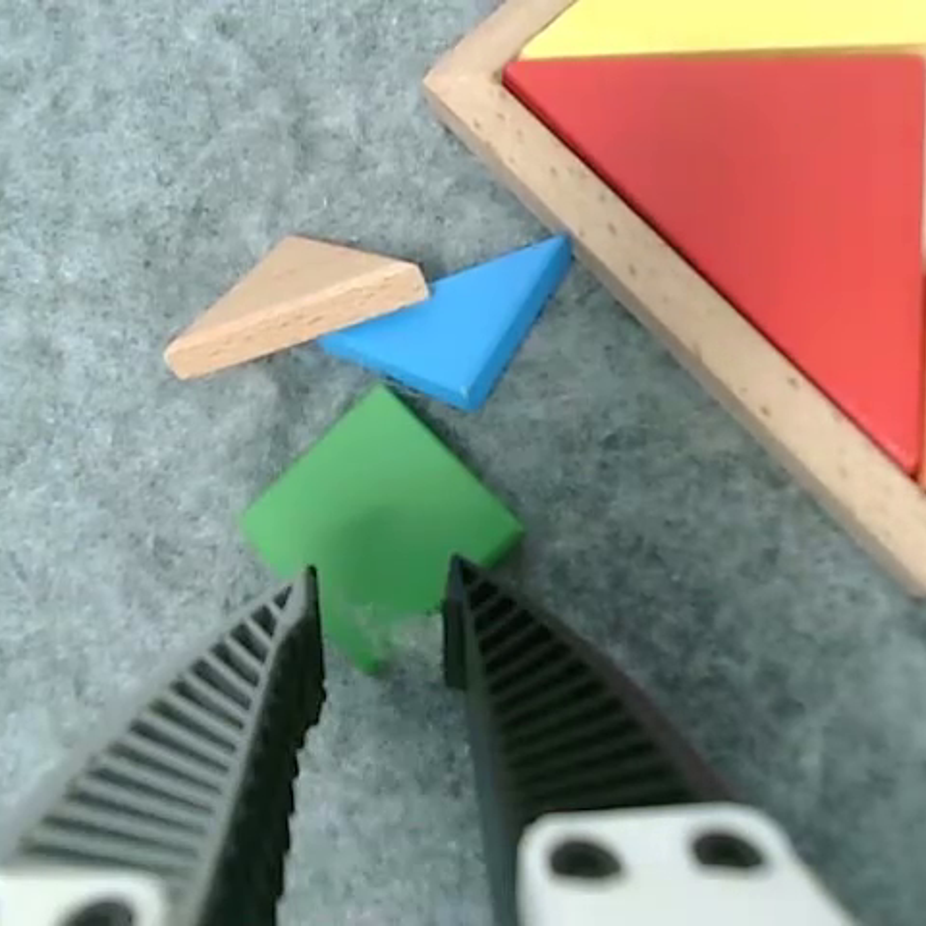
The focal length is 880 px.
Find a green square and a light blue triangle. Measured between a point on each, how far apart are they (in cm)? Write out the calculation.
Green square: at (381, 517), depth ≈ 13.4 cm
Light blue triangle: at (458, 328), depth ≈ 13.7 cm
Offset in the image plane ≈ 3.2 cm
Depth offset = 13.7 − 13.4 = 0.3 cm
Straight-line distance = √(offset in the image plane² + depth offset²) = √(3.2² + 0.3²) = 3.2 cm
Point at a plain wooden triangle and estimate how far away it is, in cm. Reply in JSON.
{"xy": [298, 301], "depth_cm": 13.6}
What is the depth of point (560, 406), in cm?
13.8
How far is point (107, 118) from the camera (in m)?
0.166
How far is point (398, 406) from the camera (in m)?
0.136
